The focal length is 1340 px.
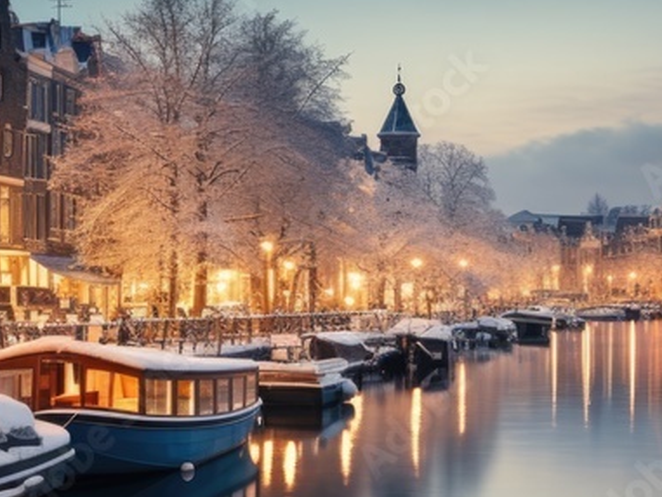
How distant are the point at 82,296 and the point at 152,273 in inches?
890

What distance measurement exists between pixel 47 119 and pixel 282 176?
23.5m

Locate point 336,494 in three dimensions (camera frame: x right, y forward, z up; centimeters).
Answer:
(11, 2891, -534)

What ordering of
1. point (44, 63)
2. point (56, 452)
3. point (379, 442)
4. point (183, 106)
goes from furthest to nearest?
point (44, 63) > point (183, 106) > point (379, 442) > point (56, 452)

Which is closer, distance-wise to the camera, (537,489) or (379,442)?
(537,489)

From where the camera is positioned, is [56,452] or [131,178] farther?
[131,178]

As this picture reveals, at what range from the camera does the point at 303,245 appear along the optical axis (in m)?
67.8

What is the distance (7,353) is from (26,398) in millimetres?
1042

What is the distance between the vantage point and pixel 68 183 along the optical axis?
5807cm

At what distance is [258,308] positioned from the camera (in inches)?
2975

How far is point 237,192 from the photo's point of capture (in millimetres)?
56897

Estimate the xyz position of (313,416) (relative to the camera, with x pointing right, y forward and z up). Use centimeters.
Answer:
(-61, 4581, -576)

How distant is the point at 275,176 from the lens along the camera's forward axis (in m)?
57.7

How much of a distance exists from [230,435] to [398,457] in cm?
544

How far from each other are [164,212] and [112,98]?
5794mm

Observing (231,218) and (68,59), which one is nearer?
(231,218)

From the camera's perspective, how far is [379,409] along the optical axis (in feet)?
163

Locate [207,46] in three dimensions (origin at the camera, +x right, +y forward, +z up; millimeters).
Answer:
(-5175, 56417, 8413)

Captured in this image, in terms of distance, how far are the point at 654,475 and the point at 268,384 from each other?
17269 millimetres

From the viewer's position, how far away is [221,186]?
56534 mm

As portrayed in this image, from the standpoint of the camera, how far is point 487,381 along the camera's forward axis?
64601 mm

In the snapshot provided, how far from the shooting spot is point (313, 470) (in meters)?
32.9

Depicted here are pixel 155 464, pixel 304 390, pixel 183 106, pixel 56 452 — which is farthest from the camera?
pixel 183 106
